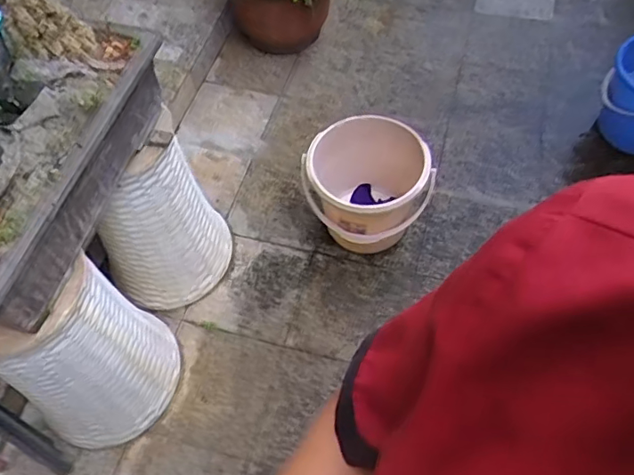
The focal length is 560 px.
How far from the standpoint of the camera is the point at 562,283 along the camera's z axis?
219 millimetres

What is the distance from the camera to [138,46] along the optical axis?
1.081 m

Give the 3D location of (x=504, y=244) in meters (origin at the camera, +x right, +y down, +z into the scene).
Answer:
(0.082, 0.003, 0.243)

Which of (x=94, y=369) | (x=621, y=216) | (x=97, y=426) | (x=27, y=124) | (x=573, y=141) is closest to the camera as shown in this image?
(x=621, y=216)

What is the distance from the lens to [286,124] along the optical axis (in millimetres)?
2007

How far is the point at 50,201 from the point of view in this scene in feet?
2.898

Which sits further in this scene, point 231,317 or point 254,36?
point 254,36

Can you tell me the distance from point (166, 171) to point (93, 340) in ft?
1.324

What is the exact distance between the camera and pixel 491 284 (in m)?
0.239

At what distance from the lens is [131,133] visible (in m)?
1.111

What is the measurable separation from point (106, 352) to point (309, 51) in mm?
1506

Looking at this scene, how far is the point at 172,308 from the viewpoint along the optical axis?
1.584 m

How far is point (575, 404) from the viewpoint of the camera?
8.46 inches

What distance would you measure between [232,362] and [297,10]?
1275 mm

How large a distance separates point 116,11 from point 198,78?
44.9 cm

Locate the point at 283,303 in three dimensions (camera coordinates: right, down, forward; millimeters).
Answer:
(-97, 193, 1617)

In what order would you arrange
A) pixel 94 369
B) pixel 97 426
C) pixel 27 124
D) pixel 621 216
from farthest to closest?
pixel 97 426 → pixel 94 369 → pixel 27 124 → pixel 621 216

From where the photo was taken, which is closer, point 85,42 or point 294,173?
point 85,42

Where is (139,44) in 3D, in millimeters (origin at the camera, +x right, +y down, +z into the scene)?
(-346, -376, 1083)

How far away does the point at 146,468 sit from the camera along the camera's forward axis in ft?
4.511

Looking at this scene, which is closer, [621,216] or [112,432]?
[621,216]

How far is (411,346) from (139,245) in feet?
3.744

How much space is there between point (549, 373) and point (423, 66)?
2200mm
